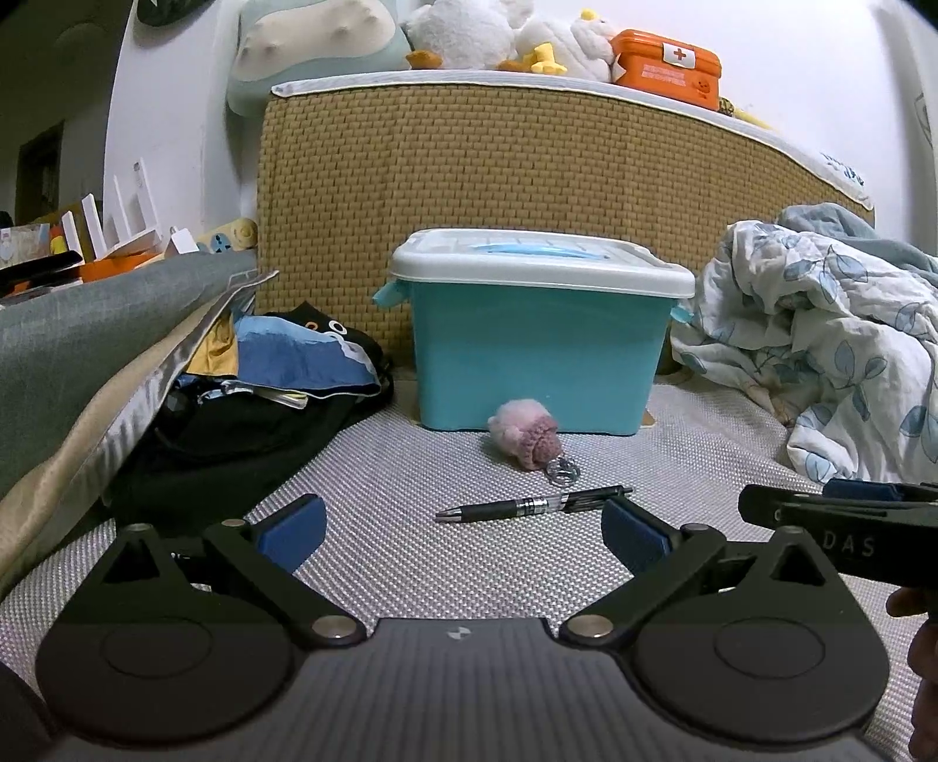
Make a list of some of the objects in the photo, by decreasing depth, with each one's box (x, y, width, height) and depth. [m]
white plush toy: [402, 0, 131, 70]; 0.525 m
white plush toy: [515, 10, 102, 73]; 0.523 m
orange first aid box: [611, 29, 111, 82]; 0.517 m
blue cloth: [235, 315, 145, 77]; 0.399 m
teal plastic storage box: [375, 229, 320, 206]; 0.354 m
pink plush keychain: [488, 399, 92, 88]; 0.335 m
gray fabric mat: [0, 376, 922, 384]; 0.325 m
black pen: [435, 485, 198, 38]; 0.291 m
black bag: [107, 304, 286, 233]; 0.251 m

